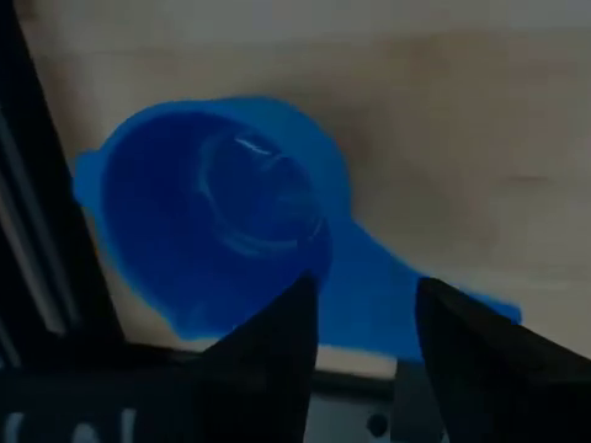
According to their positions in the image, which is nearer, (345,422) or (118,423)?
(118,423)

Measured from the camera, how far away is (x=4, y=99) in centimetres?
17.4

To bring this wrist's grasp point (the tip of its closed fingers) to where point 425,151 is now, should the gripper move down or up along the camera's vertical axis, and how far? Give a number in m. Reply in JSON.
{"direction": "up", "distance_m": 0.046}

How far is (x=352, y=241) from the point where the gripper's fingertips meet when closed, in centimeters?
1.8

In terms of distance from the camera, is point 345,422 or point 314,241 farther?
point 345,422

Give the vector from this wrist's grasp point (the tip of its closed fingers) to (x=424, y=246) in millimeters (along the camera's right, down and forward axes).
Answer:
(33, -10, 53)

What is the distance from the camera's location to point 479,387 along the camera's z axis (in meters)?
0.065

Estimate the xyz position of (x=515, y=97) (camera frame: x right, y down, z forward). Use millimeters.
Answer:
(74, -42, 127)

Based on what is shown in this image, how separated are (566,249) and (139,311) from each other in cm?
21.2

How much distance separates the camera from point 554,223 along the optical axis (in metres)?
0.140

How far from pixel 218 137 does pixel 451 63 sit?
0.294 feet

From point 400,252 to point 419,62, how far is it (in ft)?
0.247

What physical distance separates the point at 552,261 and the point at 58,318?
9.46 inches

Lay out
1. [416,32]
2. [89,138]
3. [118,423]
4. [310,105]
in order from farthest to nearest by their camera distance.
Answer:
[89,138] → [310,105] → [416,32] → [118,423]

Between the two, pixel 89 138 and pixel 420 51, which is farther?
pixel 89 138

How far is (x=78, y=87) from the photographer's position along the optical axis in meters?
0.178

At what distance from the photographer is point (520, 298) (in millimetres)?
157

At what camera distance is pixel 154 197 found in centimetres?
15.5

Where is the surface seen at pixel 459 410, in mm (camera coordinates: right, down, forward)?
(32, 37, 74)

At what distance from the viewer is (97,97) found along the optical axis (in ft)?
0.582

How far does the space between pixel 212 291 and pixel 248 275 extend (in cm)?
1.6

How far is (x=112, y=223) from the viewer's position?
14.3 cm

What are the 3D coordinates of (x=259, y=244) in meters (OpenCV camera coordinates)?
(-0.015, 0.010, 0.174)

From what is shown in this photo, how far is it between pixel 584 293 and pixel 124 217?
17.8 cm

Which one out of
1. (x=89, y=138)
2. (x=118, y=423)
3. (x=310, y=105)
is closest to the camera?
(x=118, y=423)

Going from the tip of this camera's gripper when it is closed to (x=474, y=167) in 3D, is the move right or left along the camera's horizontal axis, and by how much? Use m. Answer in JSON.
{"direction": "right", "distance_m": 0.045}

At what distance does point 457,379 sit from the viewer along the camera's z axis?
7.4 cm
